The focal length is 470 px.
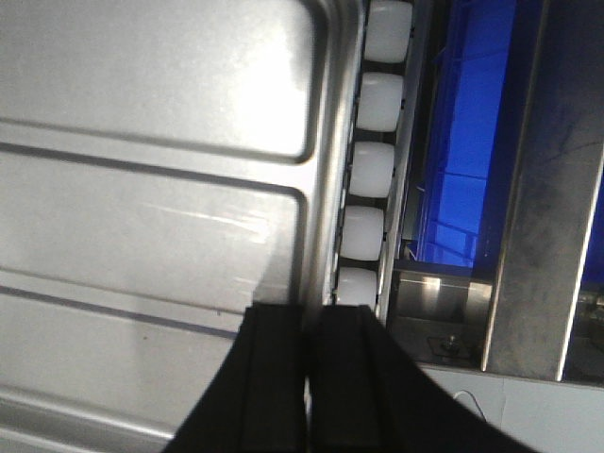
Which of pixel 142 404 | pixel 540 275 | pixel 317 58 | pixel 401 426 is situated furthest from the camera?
pixel 540 275

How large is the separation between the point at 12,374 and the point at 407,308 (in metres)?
0.196

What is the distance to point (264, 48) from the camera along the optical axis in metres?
0.128

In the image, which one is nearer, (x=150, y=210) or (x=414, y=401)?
(x=414, y=401)

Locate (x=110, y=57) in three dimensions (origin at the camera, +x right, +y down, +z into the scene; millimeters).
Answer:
(-54, -44, 132)

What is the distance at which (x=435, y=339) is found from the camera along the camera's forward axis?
256mm

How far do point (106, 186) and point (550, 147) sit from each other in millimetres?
177

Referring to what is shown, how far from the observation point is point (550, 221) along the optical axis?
0.206m

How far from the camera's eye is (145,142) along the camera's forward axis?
13.5cm

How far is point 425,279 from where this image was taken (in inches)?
10.54

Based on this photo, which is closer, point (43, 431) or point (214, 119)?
point (214, 119)

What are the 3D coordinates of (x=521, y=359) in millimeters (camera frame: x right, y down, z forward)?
(101, 68, 215)

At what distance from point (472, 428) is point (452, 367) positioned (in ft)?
0.583

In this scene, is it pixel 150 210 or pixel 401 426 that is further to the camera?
pixel 150 210

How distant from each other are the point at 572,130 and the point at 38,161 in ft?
0.663

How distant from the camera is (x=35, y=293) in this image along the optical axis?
15.0 cm

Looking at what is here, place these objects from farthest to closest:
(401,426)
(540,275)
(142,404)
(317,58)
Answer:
1. (540,275)
2. (142,404)
3. (317,58)
4. (401,426)

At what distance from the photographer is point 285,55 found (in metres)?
0.128

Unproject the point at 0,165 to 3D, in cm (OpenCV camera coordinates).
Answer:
(-9.1, -1.4, 14.2)

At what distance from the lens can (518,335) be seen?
0.215 meters

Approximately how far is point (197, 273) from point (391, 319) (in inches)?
6.02

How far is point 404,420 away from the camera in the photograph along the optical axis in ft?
0.224

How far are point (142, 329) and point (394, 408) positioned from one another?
10.0 cm
